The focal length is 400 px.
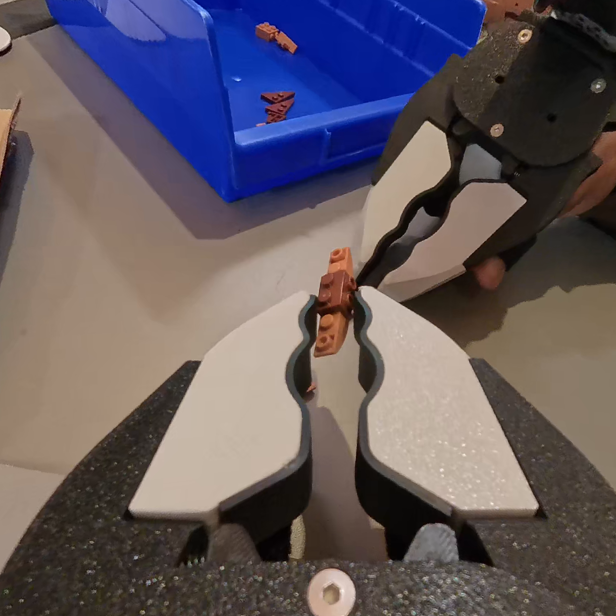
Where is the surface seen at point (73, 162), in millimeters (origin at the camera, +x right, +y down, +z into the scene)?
(-141, -88, 258)

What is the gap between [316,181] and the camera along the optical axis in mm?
290

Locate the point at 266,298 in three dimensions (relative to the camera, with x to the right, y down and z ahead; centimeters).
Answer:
(-2.1, -0.4, 21.8)

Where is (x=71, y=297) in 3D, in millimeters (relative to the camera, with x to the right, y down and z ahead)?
(-112, -4, 199)

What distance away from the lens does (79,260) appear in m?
0.213

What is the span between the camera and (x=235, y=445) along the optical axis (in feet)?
0.243

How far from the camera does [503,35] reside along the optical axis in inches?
7.22

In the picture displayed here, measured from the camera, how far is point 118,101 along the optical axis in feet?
1.001

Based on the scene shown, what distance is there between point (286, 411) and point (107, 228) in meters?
0.193

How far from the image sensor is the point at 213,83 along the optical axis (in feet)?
0.623

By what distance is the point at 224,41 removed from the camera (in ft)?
1.295

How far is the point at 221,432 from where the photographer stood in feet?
0.252

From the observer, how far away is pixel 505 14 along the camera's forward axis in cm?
60.8

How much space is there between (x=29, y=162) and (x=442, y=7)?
294 millimetres

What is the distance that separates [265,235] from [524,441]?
20.2 centimetres
